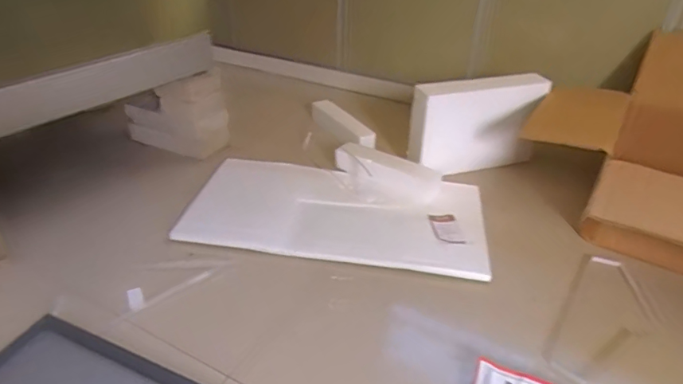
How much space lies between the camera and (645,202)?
2.465 ft

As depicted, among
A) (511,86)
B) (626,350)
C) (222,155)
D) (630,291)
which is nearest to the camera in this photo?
(626,350)

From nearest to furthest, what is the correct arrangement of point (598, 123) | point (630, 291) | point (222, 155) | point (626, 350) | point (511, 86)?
point (626, 350)
point (630, 291)
point (598, 123)
point (511, 86)
point (222, 155)

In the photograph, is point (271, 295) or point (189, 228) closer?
point (271, 295)

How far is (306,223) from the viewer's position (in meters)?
0.892

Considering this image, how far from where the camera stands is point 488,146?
1.085m

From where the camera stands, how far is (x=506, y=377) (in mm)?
641

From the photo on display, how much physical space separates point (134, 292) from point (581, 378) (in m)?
0.673

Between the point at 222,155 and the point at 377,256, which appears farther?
the point at 222,155

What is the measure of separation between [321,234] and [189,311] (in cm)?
26.5

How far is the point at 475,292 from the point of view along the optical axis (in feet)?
2.563

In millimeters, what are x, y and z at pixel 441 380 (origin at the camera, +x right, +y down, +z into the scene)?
(130, 244, 624)

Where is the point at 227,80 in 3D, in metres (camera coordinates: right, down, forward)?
(-0.270, -0.262, 1.136)

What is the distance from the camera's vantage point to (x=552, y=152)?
110.2 centimetres

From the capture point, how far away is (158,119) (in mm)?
1162

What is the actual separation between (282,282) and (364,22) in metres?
1.306

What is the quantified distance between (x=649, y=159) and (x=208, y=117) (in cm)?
99.9

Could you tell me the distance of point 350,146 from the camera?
108.4 centimetres

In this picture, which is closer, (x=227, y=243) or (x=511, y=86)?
(x=227, y=243)

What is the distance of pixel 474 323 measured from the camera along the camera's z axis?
2.357ft

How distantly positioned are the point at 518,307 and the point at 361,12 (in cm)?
131.9

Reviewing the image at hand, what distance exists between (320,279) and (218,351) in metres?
0.201

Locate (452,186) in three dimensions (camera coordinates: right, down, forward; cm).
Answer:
(23.1, -1.2, 100.0)
